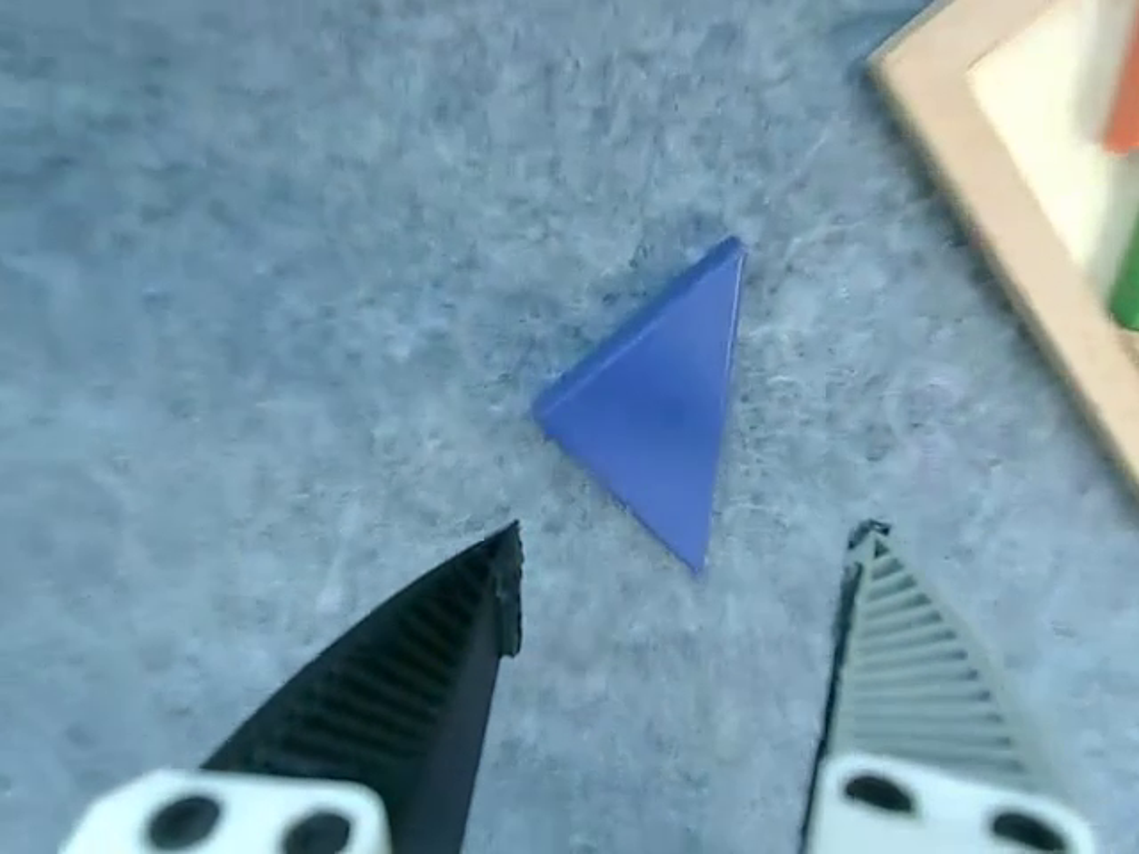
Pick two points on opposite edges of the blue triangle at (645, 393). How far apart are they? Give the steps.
Physical size ≈ 3.1 cm
Opposite edges: (555, 381), (726, 405)
Size in the image = √((726 - 555)² + (405 - 381)²) = 173 px
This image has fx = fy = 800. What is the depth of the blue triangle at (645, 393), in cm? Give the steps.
Distance = focal length · physical size / size in the image = 800 · 3.1 / 173 = 14.3 cm
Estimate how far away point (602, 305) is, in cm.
14.5
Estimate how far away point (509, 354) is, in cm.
14.9
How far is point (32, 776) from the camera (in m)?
0.191
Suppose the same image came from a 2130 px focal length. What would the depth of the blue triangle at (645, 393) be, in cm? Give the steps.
Distance = focal length · physical size / size in the image = 2130 · 3.1 / 173 = 38.2 cm
